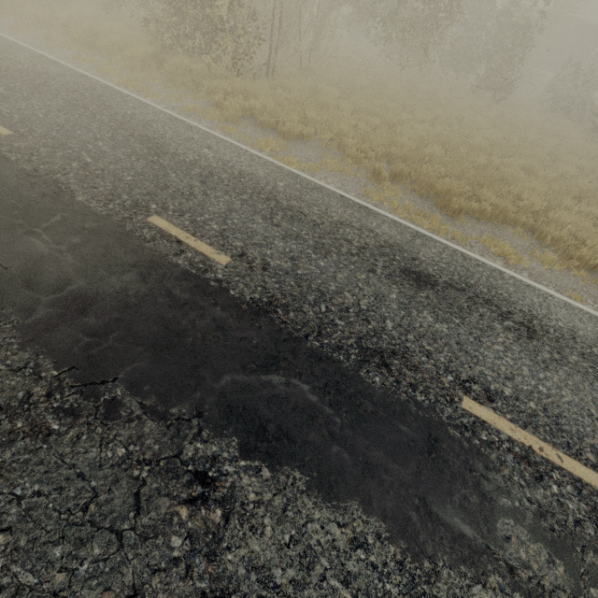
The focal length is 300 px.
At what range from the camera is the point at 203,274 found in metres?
4.04

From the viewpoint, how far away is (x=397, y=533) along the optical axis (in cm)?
252

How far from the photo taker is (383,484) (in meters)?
2.74

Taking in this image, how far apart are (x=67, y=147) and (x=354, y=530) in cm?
731

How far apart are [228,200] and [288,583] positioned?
5.15 metres

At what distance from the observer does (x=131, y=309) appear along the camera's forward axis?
11.3ft

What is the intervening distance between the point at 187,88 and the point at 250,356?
1040 cm

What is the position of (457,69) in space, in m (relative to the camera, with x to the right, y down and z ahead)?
(10.83, -15.69, 20.45)

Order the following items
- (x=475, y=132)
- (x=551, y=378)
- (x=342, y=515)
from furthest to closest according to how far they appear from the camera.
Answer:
(x=475, y=132)
(x=551, y=378)
(x=342, y=515)

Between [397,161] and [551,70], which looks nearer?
[397,161]

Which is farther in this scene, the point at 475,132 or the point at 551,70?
the point at 551,70

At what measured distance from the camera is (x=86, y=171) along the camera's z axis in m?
5.09

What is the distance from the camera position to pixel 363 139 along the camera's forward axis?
8.84 metres

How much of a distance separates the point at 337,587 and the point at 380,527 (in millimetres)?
543

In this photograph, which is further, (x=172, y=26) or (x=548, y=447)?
(x=172, y=26)

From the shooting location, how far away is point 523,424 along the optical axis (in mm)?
3443

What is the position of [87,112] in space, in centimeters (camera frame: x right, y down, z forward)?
(-471, -415, 666)

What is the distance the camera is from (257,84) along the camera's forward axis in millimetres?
11062

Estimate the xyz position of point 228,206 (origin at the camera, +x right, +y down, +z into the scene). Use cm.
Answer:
(-124, -161, 524)

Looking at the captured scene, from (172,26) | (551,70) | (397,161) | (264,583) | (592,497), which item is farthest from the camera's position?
(551,70)

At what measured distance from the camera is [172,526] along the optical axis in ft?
7.54

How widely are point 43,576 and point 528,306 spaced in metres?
6.66

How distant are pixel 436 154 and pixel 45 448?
11068 mm
